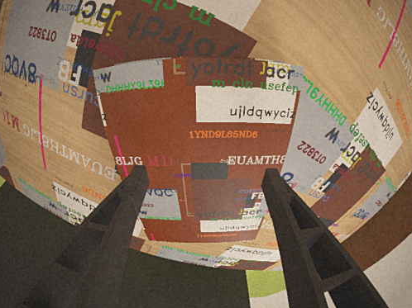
How far is the spot at column 353, row 51 from where the picture was taken?
=> 10.0 centimeters
How far is the book at column 200, row 139 from where the picture was taken?
=> 11.7 centimeters
Which is more close to camera, the spot at column 152, row 282 or the spot at column 187, row 207?
=> the spot at column 187, row 207
Find the distance between the spot at column 291, row 123 and the camera.
=> 11.1 centimeters
The spot at column 403, row 177 is how far from the camera?
=> 20.3 centimeters
At what distance from the camera does the spot at column 182, row 16 appear?
=> 9.6 centimeters
Say how far the book at column 200, row 139 is from the spot at column 187, row 207.
=> 7.3 centimeters
Distance of the spot at column 333, row 38 from the lens?
=> 9.7 centimeters
